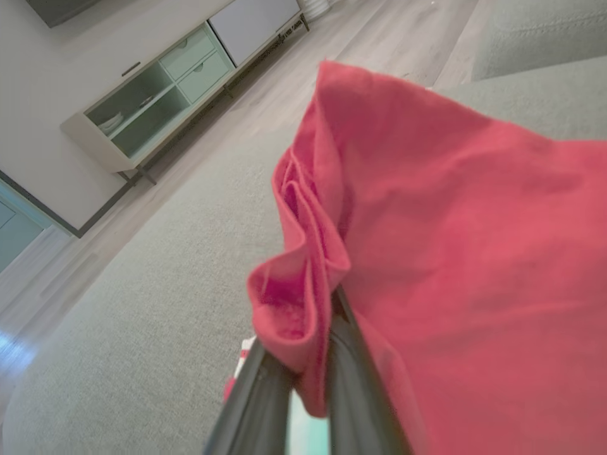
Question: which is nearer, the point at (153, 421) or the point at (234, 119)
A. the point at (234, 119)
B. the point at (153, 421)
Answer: B

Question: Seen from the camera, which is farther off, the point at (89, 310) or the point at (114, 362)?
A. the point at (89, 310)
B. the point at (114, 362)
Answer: A

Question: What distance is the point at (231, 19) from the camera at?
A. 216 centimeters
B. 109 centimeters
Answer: A

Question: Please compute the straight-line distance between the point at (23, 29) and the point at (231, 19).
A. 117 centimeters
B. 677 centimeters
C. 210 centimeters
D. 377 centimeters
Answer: A

